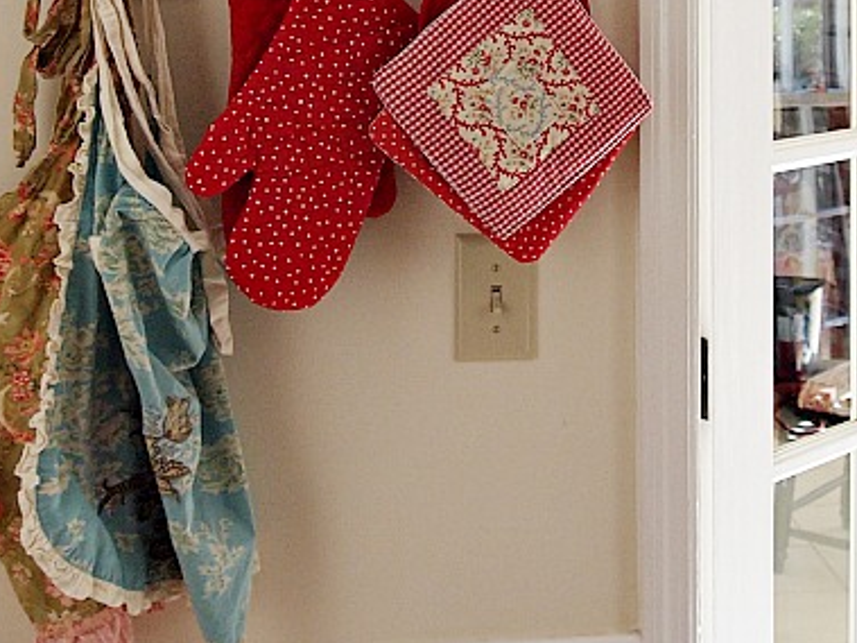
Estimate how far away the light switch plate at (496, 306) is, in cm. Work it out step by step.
Endpoints: (478, 235), (477, 363)
Physical span ≈ 13.2 cm
Apparent span = sqrt((478 - 477)^2 + (363 - 235)^2) = 128 px
Focal length ≈ 1590 px
Depth = focal length * physical span / apparent span = 1590 * 13.2 / 128 = 164.0 cm
